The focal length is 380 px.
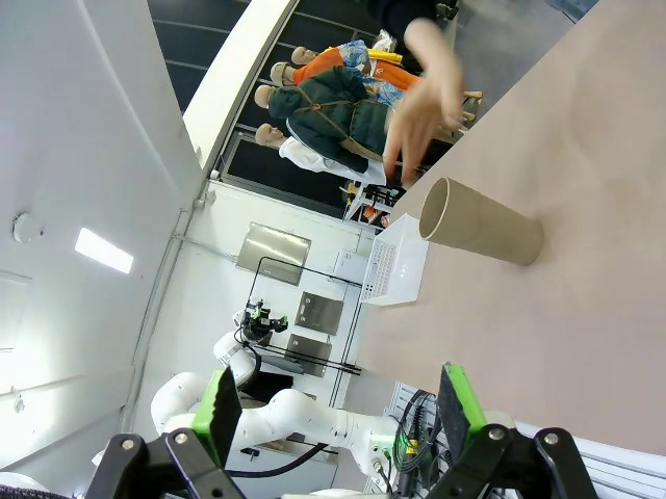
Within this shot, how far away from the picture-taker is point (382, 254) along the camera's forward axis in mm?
1136

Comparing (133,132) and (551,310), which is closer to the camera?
(551,310)

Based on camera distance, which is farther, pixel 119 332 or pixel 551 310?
pixel 119 332

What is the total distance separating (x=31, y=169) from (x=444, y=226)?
1.930m

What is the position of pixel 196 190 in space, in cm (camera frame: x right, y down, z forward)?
(-160.0, -83.1, 416.2)

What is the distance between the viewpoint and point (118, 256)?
2.687 m

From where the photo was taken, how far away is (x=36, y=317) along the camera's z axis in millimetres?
1716

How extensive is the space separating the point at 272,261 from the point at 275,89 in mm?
2438

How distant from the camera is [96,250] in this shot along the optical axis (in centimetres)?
231.2

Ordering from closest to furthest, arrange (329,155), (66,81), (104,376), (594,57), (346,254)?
1. (594,57)
2. (66,81)
3. (329,155)
4. (104,376)
5. (346,254)

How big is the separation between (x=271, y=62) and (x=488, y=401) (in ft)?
17.603

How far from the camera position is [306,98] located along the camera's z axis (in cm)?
213.6

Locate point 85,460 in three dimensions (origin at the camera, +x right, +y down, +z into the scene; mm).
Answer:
(-2264, 1805, 2594)

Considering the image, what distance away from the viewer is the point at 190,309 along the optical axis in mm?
4004

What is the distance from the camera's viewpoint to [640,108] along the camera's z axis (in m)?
0.302

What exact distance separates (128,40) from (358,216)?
107.64 inches

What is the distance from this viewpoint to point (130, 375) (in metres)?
3.418

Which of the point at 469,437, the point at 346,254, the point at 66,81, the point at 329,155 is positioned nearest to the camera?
the point at 469,437

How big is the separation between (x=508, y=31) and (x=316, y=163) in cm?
205.0

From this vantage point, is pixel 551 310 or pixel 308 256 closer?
pixel 551 310

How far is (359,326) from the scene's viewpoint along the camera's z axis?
4253mm

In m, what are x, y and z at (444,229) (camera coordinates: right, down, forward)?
(0.132, -0.040, 0.440)

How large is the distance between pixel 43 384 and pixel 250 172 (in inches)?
136.06
